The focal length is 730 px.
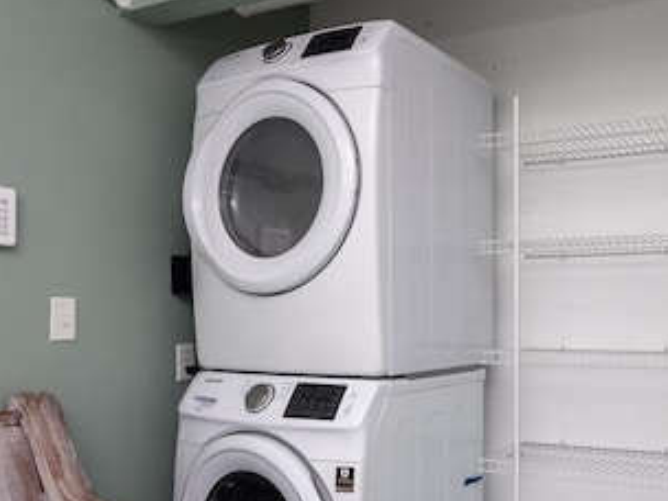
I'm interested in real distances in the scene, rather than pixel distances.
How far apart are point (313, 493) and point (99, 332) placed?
33.8 inches

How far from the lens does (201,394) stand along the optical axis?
220 centimetres

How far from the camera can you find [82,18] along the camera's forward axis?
7.58 ft

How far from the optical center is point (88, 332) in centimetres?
226

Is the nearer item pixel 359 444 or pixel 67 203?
pixel 359 444

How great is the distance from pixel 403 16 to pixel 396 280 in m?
1.44

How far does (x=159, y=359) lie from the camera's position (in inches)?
96.3

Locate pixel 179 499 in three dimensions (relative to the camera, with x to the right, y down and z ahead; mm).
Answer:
(-434, 717, 2132)

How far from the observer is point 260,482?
2048mm

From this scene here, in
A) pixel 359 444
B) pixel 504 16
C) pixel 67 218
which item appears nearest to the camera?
pixel 359 444

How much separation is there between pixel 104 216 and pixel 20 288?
0.34m

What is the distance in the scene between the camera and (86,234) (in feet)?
7.46

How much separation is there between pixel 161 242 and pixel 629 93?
5.39ft

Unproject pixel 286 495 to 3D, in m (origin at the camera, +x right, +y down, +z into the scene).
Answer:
(-0.12, 0.63, 1.88)

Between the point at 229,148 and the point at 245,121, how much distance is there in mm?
91

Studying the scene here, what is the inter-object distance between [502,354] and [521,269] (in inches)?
15.2

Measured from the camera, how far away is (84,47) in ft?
7.58

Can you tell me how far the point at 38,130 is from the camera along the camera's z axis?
7.11ft

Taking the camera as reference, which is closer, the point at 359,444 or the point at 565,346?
the point at 359,444

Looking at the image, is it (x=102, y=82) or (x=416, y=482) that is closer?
(x=416, y=482)

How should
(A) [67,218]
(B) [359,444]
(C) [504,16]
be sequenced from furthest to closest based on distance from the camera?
(C) [504,16]
(A) [67,218]
(B) [359,444]

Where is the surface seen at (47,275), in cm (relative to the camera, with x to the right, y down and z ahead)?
(-77, 8, 216)

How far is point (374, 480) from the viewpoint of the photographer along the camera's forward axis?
72.1 inches
